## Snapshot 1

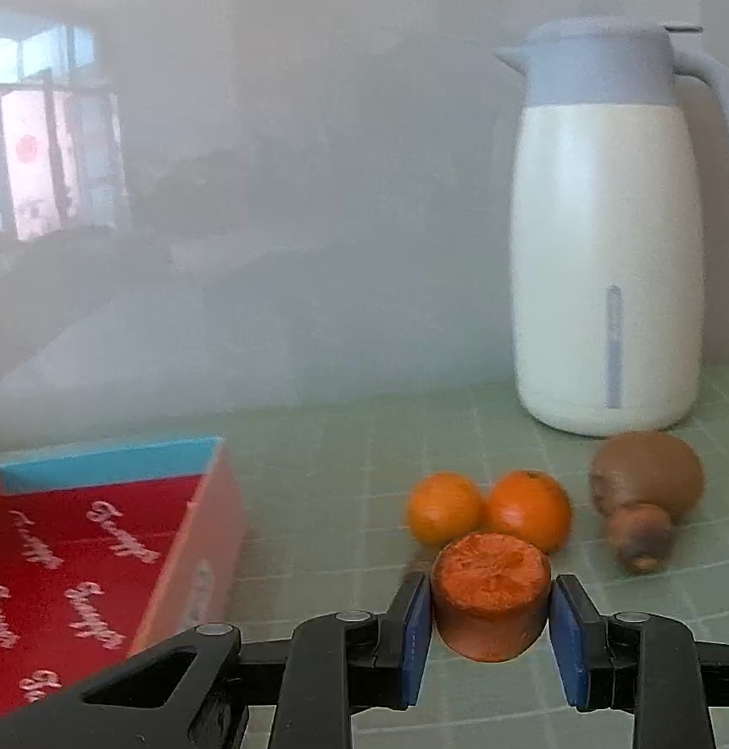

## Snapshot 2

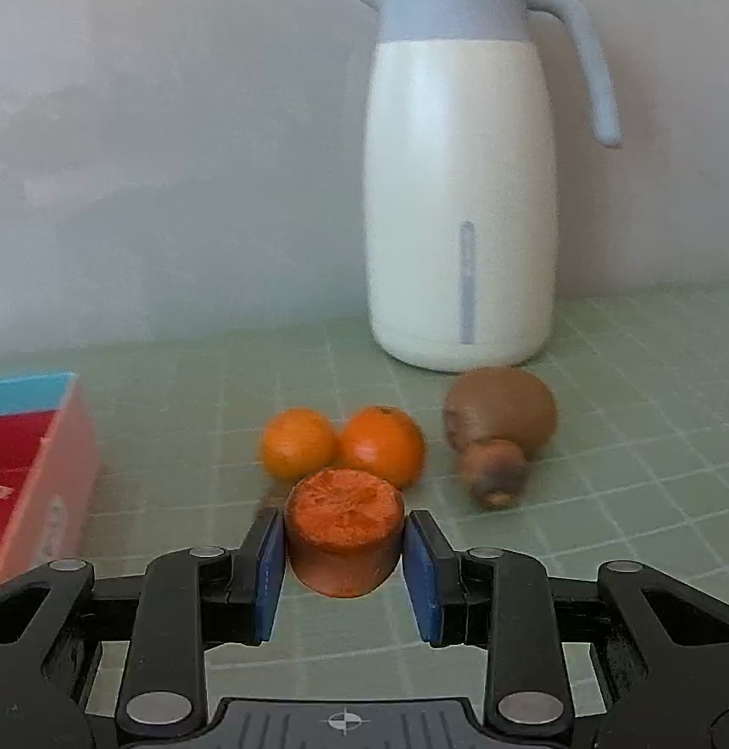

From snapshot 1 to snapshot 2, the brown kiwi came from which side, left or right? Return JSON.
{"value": "right"}
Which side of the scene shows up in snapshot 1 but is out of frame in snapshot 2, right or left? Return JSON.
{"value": "left"}
